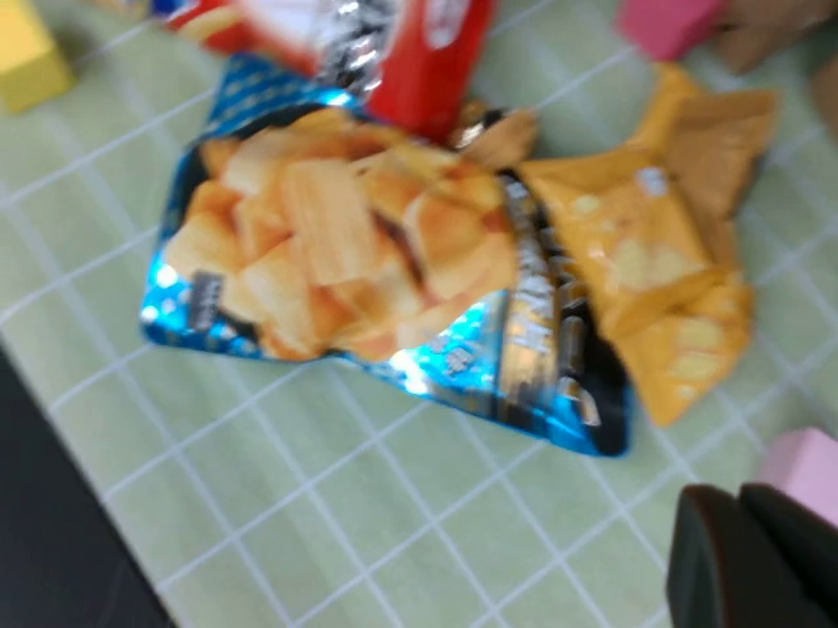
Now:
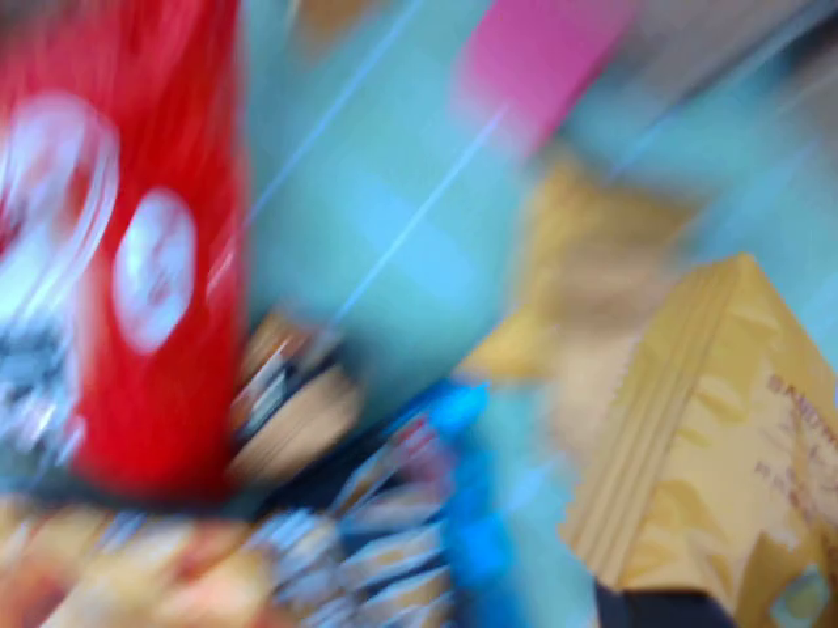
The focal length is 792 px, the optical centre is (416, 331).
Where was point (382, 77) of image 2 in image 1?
out of view
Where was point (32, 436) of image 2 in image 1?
[355, 69]
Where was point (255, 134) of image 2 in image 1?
out of view
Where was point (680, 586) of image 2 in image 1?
on the gripper
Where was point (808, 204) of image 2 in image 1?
out of view
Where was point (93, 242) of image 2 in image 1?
out of view
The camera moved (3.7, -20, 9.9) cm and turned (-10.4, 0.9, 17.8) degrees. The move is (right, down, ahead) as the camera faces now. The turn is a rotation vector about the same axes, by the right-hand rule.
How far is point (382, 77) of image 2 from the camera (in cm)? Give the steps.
Same point in image 1: out of view, so can't triangulate
Estimated depth: about 31.0 cm
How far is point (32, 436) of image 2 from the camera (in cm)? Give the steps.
Same point in image 1: (355, 69)
Lens distortion: small
With the camera's turn undone = (355, 69) rotated by (10.4, -0.9, -17.8) degrees = (230, -64)
Disparity in y = -64 - 436 = -500 px
Pixels from centre = -64 - 331 = -395 px
Depth = (focal length * move down - pixels from centre * move ahead) / disparity = (792 * (-20) - (-395) * 9.9) / (-500) = (-15840 - (-3910.5)) / (-500) = -11929.5 / (-500) = 23.9 cm
